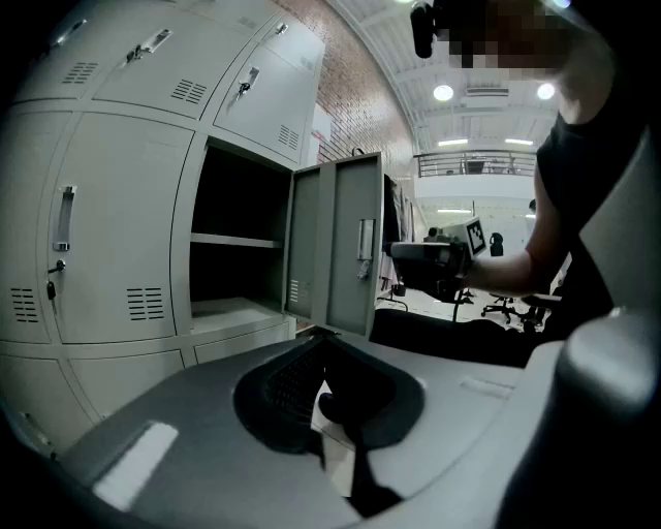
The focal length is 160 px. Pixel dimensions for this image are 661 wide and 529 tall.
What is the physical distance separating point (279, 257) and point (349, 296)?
10.84 inches

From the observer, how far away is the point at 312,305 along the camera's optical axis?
0.40m

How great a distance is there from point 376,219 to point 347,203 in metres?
0.08

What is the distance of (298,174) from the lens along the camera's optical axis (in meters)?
0.41

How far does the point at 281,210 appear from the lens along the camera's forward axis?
0.49 metres

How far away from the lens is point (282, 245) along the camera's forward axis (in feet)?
1.52

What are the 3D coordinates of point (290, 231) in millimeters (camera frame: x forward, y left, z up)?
(438, 119, 93)

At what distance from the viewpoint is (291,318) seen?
1.555 ft

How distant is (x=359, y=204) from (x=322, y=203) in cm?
9.9

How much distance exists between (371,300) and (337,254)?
13.0 centimetres

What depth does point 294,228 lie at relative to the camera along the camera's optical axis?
434 millimetres

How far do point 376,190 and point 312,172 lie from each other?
0.636 feet

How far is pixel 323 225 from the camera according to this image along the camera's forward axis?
379 mm

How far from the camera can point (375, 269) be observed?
31.6cm

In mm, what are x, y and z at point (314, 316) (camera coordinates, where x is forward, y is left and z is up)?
(398, 45, -140)

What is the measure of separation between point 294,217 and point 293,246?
3.31 inches

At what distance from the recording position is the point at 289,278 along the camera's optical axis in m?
0.44

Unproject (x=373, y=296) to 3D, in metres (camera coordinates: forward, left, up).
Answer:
(0.317, -0.087, -0.068)
